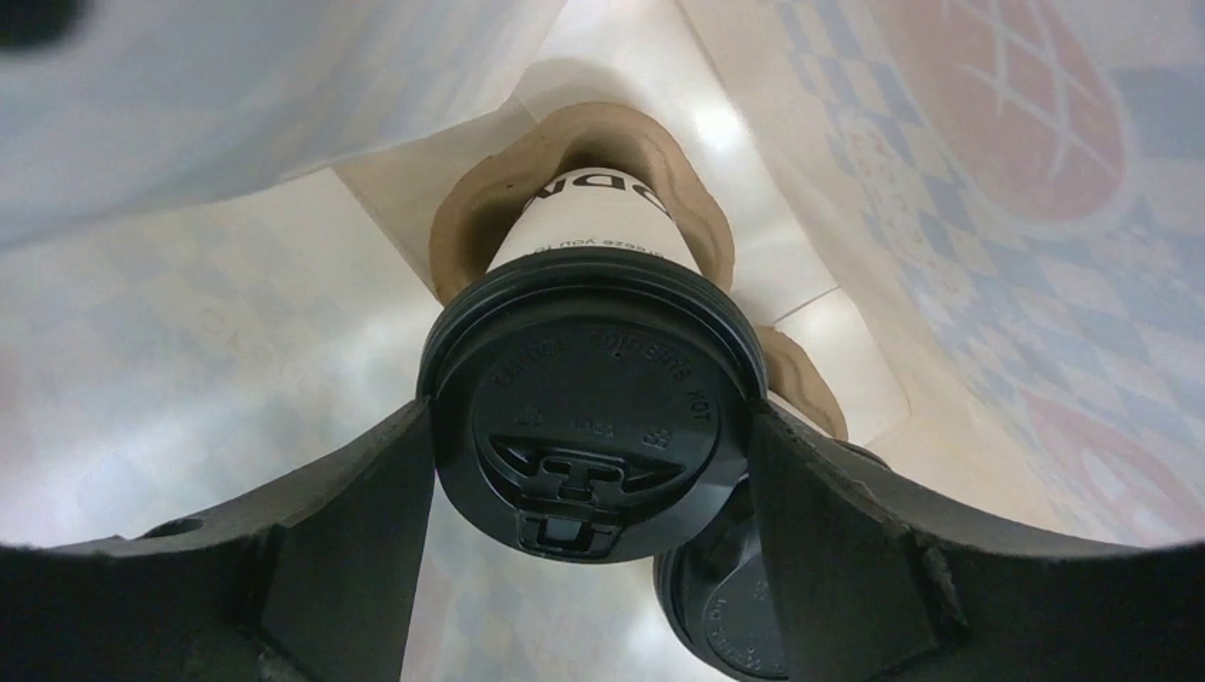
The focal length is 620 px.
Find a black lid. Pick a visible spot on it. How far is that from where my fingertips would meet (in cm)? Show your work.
Where the fingertips would meet: at (592, 412), depth ~ 15.0 cm
Black lid: at (591, 380), depth ~ 14.2 cm
Forward = object depth - fingertip depth = 14.2 - 15.0 = -0.8 cm
Right of the fingertips ~ 0.0 cm
Down from the fingertips ~ -0.8 cm
Distance = sqrt(forward**2 + right**2 + down**2) = sqrt((-0.8)**2 + 0.0**2 + (-0.8)**2) = 1.1 cm
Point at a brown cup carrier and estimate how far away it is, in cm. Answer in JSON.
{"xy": [596, 134], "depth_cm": 24.1}
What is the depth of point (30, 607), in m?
0.045
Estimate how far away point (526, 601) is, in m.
0.297
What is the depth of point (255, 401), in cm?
24.0
